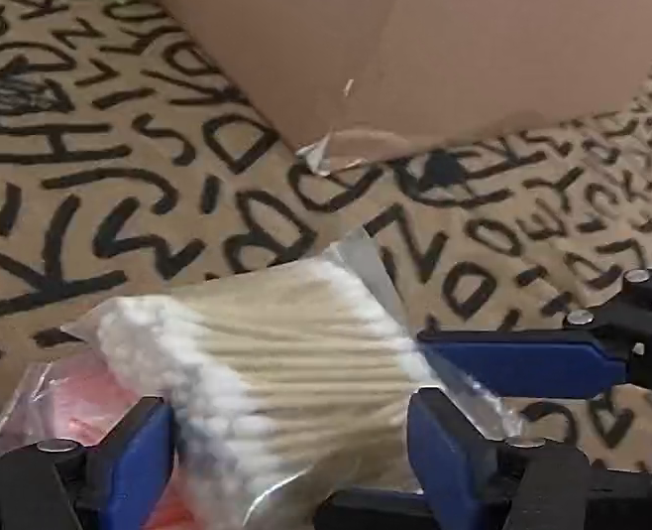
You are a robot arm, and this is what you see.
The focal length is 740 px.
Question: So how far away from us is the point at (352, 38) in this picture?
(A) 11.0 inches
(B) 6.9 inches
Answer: A

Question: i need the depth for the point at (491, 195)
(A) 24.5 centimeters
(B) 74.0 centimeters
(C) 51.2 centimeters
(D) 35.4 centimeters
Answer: D

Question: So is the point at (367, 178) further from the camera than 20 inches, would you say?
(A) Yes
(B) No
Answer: B

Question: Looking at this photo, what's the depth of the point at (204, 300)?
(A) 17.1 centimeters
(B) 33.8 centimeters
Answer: A

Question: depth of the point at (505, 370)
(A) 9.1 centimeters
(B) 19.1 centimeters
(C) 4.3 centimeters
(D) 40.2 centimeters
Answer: B

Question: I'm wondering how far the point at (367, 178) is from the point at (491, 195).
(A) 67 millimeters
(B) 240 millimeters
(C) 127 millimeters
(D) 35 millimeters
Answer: A

